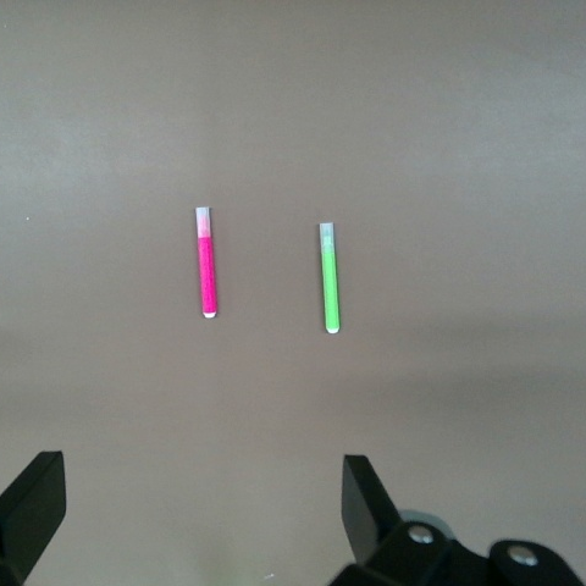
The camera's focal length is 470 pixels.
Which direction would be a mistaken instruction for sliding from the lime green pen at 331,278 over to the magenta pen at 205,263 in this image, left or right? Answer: right
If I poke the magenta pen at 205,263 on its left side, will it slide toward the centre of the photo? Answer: yes
